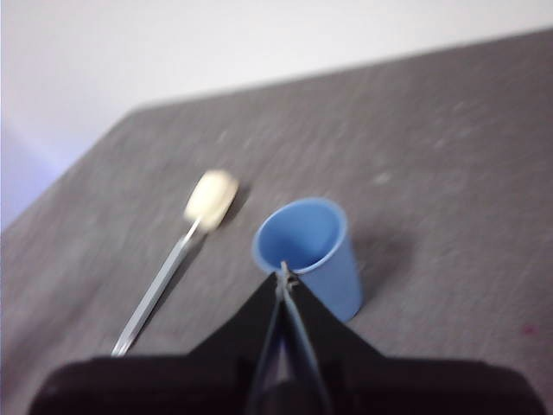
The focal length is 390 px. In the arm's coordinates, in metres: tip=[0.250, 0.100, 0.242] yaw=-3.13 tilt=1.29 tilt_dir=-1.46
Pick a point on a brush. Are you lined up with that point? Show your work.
Brush: pixel (177, 260)
Going straight down, the gripper lands: below the image
Gap right in the image ≈ -0.224 m
Gap up in the image ≈ 0.280 m
Image right, in the arm's axes = (cos(yaw), sin(yaw)) = (cos(-3.13), sin(-3.13)) = (-1.000, -0.012)
Image up, in the arm's axes = (-sin(yaw), cos(yaw)) = (0.012, -1.000)
Move = gap right * image right + gap up * image up = -0.224 * (-1.000, -0.012) + 0.280 * (0.012, -1.000) = (0.227, -0.277) m
Target = tip + move = (0.250, 0.100) + (0.227, -0.277) = (0.477, -0.177) m
Length of the move = sqrt(0.227^2 + (-0.277)^2) = 0.358 m
Lined up (within 0.02 m)? 0.358 >= 0.02, so no
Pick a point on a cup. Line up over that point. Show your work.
Cup: pixel (310, 251)
Going straight down, the gripper lands: below the image
Gap right in the image ≈ -0.030 m
Gap up in the image ≈ 0.196 m
Image right, in the arm's axes = (cos(yaw), sin(yaw)) = (cos(-3.13), sin(-3.13)) = (-1.000, -0.012)
Image up, in the arm's axes = (-sin(yaw), cos(yaw)) = (0.012, -1.000)
Move = gap right * image right + gap up * image up = -0.030 * (-1.000, -0.012) + 0.196 * (0.012, -1.000) = (0.032, -0.196) m
Target = tip + move = (0.250, 0.100) + (0.032, -0.196) = (0.282, -0.096) m
Length of the move = sqrt(0.032^2 + (-0.196)^2) = 0.199 m
Lined up to begin with (within 0.02 m)? 0.199 >= 0.02, so no
